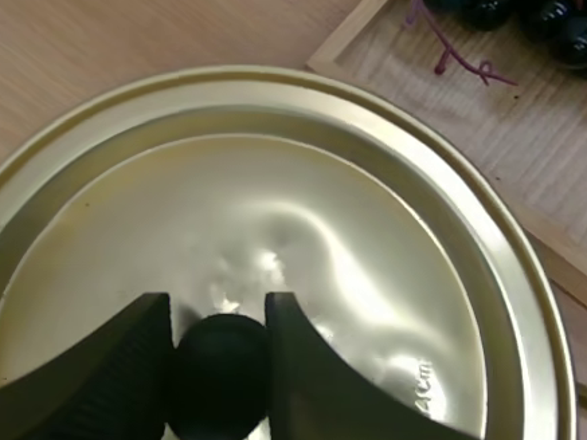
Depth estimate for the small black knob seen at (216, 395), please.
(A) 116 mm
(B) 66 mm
A
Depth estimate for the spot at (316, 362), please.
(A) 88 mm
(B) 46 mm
A
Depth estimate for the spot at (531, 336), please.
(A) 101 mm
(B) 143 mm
B
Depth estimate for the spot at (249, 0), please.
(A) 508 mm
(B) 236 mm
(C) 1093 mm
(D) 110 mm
B
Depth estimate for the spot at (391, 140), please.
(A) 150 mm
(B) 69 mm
A
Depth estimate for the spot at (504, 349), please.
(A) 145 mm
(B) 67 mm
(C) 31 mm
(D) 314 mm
A
